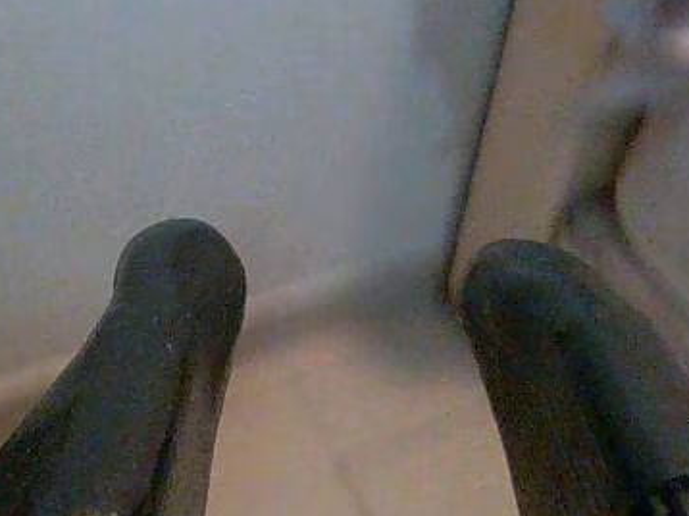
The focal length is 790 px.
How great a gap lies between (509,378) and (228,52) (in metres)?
0.609

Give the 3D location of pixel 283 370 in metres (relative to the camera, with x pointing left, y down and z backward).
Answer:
(0.077, 0.141, -0.989)

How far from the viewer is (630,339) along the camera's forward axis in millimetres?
78

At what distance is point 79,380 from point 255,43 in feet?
2.075

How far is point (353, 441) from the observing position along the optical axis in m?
0.924

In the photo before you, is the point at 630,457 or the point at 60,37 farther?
the point at 60,37

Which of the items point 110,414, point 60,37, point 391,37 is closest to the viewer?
point 110,414

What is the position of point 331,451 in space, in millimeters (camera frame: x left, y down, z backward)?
(16, 223, -915)

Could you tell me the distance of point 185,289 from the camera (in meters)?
0.085

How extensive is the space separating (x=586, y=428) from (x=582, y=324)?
0.012 meters

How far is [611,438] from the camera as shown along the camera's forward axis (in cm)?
6.9

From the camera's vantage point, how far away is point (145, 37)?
24.07 inches

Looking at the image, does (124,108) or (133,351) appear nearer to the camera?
(133,351)

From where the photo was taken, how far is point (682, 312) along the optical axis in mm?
755

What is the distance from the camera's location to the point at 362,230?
2.983 feet

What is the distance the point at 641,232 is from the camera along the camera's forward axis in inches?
30.19

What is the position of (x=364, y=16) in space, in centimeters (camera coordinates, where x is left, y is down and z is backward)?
(-1.8, -22.0, -70.4)

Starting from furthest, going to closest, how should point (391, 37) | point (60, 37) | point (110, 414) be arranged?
1. point (391, 37)
2. point (60, 37)
3. point (110, 414)

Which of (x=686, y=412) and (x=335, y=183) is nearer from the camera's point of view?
(x=686, y=412)

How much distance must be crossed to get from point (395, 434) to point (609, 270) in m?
0.309

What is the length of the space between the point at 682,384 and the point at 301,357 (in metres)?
0.942

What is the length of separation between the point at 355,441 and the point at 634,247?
1.243 feet

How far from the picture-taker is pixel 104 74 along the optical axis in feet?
2.022
